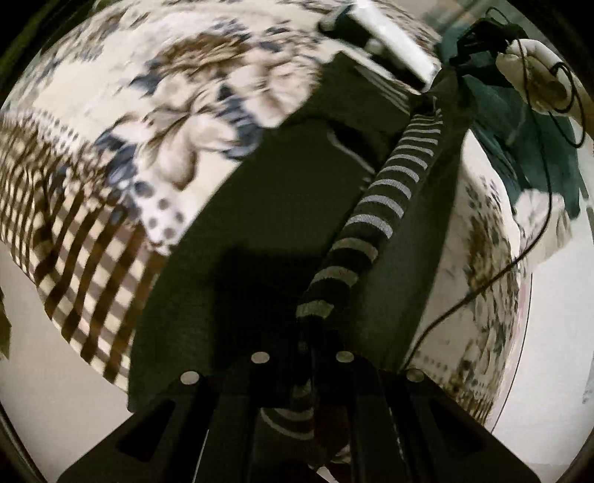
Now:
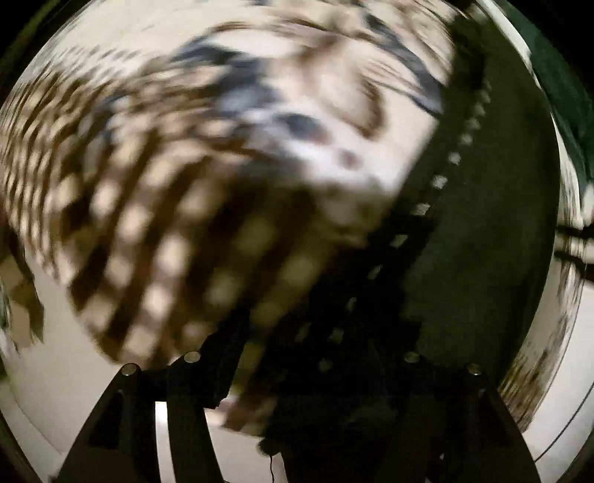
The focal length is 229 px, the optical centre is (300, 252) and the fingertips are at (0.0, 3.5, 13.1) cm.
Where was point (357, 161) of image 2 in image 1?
[168, 203]
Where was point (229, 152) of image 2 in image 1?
[108, 207]
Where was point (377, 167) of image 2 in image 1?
[182, 205]
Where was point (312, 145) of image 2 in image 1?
[144, 198]
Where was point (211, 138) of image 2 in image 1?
[101, 197]
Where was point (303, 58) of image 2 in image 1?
[157, 140]
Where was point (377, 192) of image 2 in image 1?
[179, 220]
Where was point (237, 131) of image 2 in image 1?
[113, 193]
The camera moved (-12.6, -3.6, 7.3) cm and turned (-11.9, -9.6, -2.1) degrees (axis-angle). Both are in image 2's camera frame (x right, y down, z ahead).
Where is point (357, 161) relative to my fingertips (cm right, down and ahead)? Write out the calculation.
Same point in image 1: (168, 203)
Lens distortion: too large to triangulate
Depth ≈ 12.4 cm
Right of the camera ≈ 3.4 cm
Down from the camera ≈ -5.4 cm
Offset = (right, down, depth) − fingertips = (3.4, -5.4, 12.4) − (0.0, 3.5, 13.1) = (3.4, -8.9, -0.7) cm
Would the fingertips close on that exact spot? no
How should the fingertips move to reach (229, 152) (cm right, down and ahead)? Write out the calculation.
Same point in image 1: (108, 207)
Lens distortion: too large to triangulate
Depth ≈ 11.4 cm
Right of the camera ≈ -3.9 cm
Down from the camera ≈ -5.6 cm
Offset = (right, down, depth) − fingertips = (-3.9, -5.6, 11.4) − (0.0, 3.5, 13.1) = (-3.9, -9.1, -1.7) cm
Would the fingertips close on that exact spot? no
